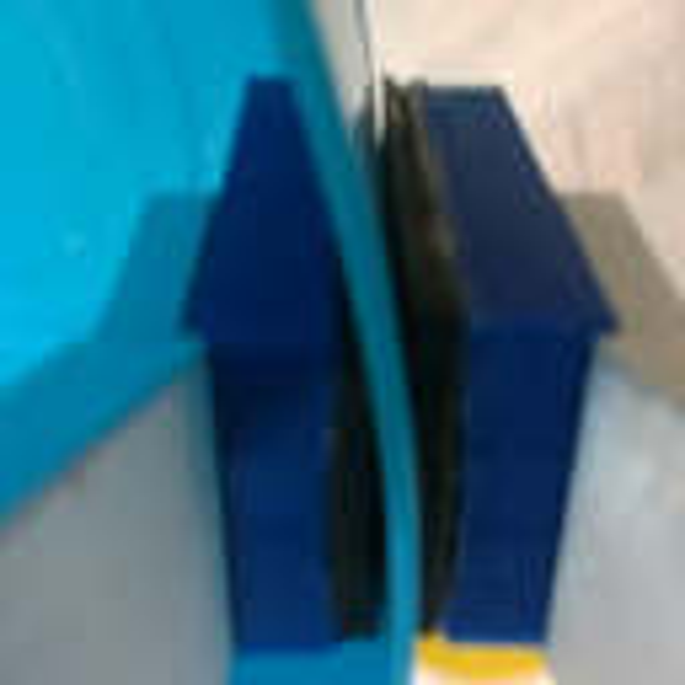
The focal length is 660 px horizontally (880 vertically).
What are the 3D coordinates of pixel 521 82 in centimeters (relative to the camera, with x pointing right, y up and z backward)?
(6.5, 7.0, -24.2)

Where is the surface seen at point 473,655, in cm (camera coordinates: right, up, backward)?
(5.9, -10.7, -30.3)

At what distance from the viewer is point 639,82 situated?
0.805 feet

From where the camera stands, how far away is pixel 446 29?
0.233m

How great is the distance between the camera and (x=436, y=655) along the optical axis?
12.08 inches

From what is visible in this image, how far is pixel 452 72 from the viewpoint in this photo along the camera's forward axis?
239 millimetres

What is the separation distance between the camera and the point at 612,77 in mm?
244

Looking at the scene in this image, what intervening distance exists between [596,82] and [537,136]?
0.024 metres

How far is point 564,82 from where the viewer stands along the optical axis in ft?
0.799

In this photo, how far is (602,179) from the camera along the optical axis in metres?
0.260

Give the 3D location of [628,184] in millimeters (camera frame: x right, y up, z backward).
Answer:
(112, 46, -262)

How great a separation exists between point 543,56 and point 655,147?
5.5 centimetres

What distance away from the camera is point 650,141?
0.837 feet

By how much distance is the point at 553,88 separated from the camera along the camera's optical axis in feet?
0.801
